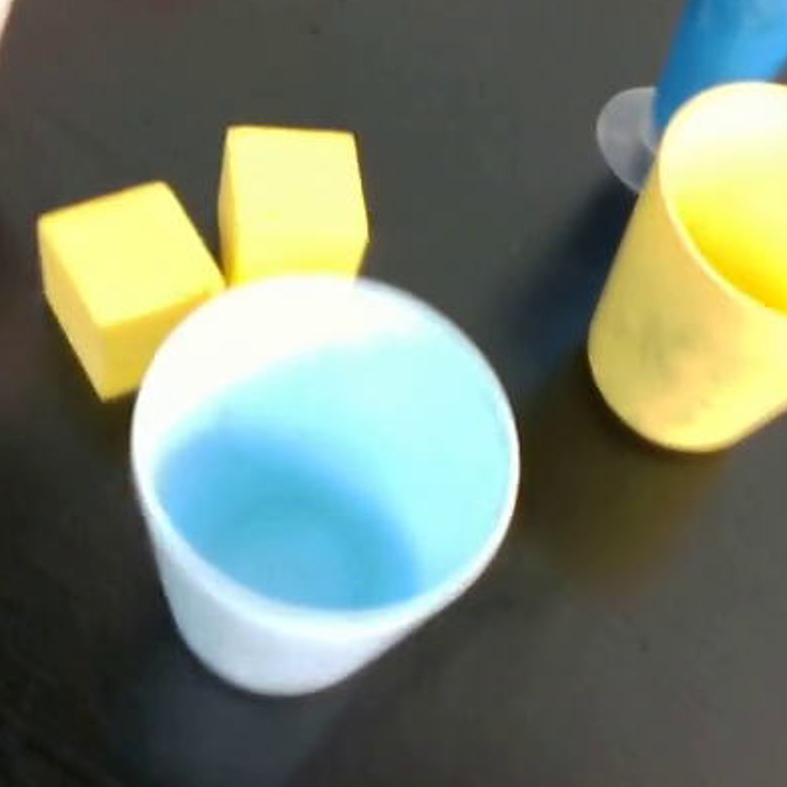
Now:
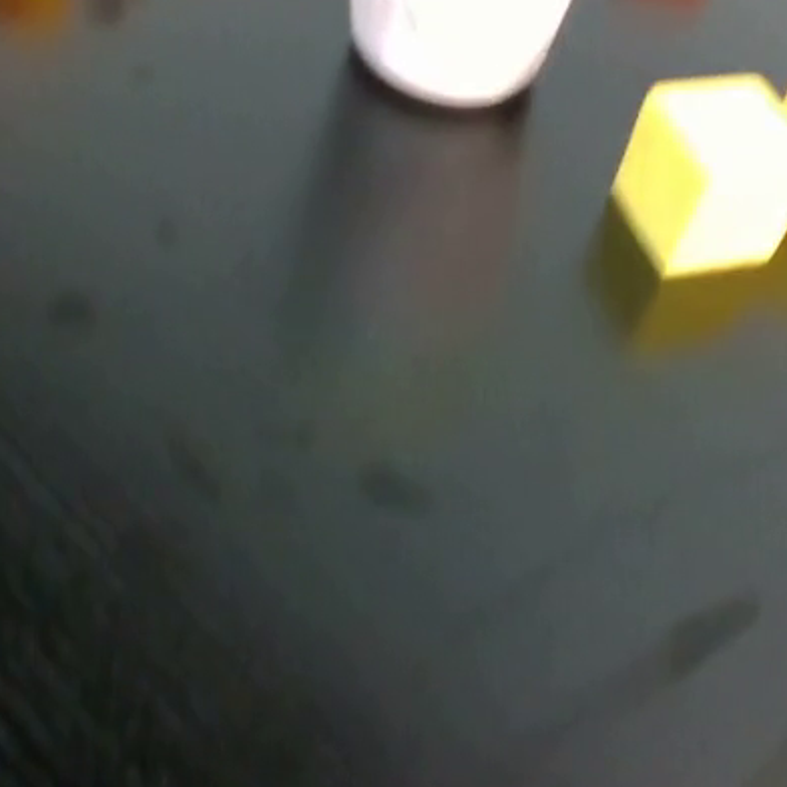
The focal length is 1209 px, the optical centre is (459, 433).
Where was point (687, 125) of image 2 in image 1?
[74, 264]
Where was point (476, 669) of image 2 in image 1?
out of view
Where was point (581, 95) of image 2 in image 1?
[12, 180]
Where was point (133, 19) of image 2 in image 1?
out of view
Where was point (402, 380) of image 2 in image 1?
out of view
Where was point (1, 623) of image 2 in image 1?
out of view
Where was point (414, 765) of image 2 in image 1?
out of view
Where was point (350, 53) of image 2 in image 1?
out of view
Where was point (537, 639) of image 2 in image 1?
out of view
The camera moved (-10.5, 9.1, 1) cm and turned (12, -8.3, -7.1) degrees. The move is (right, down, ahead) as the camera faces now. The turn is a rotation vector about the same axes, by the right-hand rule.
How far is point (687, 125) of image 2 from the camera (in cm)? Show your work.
In image 1: (74, 264)
Lens distortion: small
With the camera's turn undone = (74, 264) rotated by (-12, 8.3, 7.1) degrees = (270, 486)
Shift in x = 270 - 687 = -417 px
Pixels from centre = 270 - 459 = -189 px
Depth = (focal length × move right - pixels from centre × move ahead) / shift = (1209 × (-10.5) - (-189) × 1) / (-417) = (-12694.5 - (-189)) / (-417) = -12505.5 / (-417) = 30.0 cm
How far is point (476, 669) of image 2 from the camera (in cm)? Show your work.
In image 1: out of view, so can't triangulate
Depth ≈ 23.6 cm
